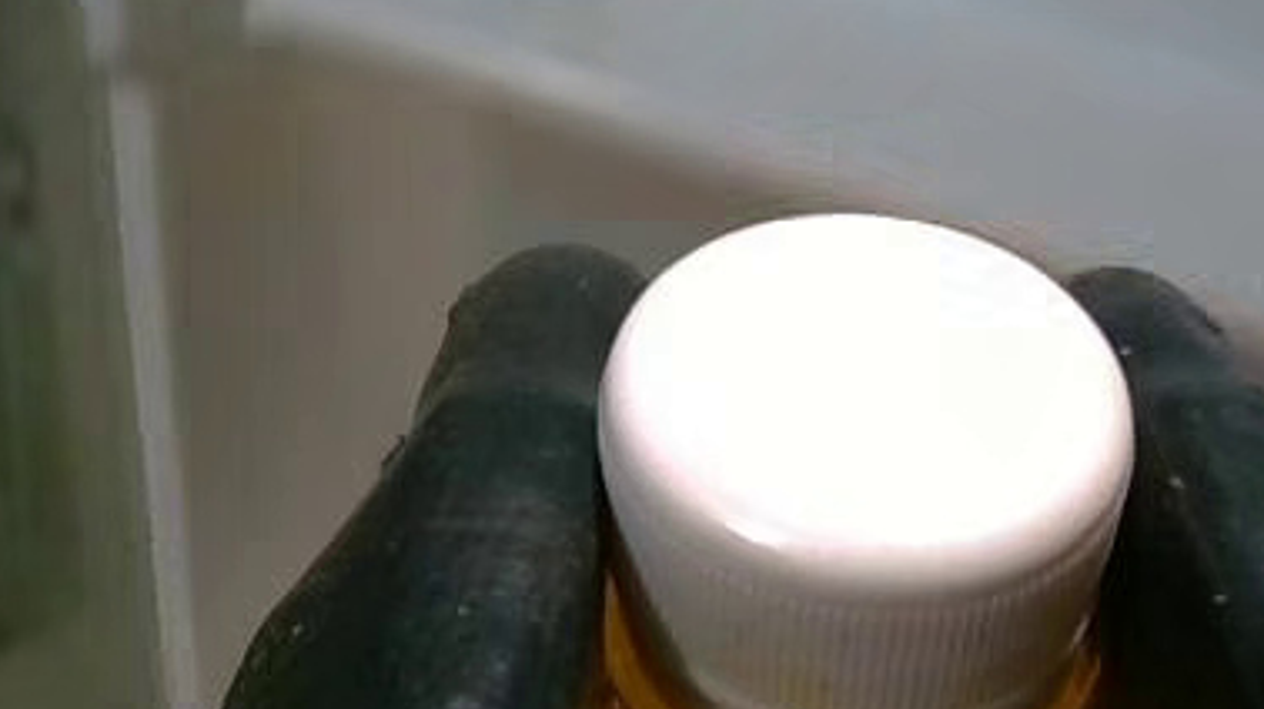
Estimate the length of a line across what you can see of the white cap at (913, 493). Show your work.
Actual size ≈ 2.6 cm
Endpoints: (603, 399), (1102, 551)
Size in pixels = sqrt((1102 - 603)^2 + (551 - 399)^2) = 522 px
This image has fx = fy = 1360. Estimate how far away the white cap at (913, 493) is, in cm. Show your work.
Depth = focal length * actual size / size in pixels = 1360 * 2.6 / 522 = 6.8 cm
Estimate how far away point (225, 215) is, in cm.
23.0
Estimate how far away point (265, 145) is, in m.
0.227
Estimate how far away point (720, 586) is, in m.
0.065
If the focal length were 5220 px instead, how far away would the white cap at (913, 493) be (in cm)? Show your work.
Depth = focal length * actual size / size in pixels = 5220 * 2.6 / 522 = 26.0 cm
